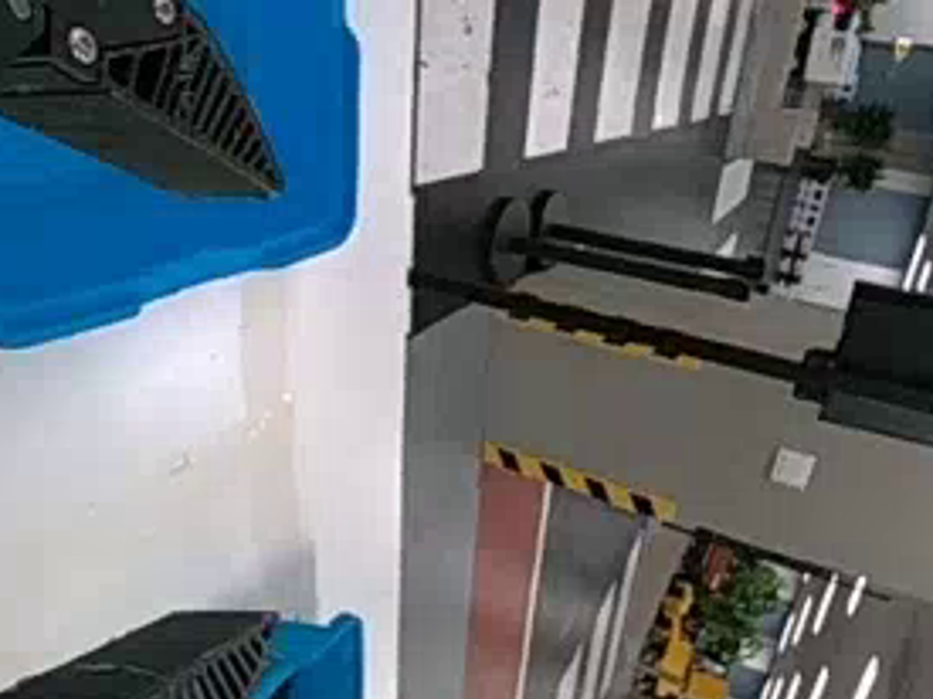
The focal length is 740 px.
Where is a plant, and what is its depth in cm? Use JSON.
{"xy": [734, 609], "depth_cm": 1080.3}
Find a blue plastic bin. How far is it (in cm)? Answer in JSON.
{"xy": [62, 242], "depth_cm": 32.8}
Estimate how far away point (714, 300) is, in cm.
288.6
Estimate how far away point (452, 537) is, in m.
3.012
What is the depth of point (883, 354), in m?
1.593
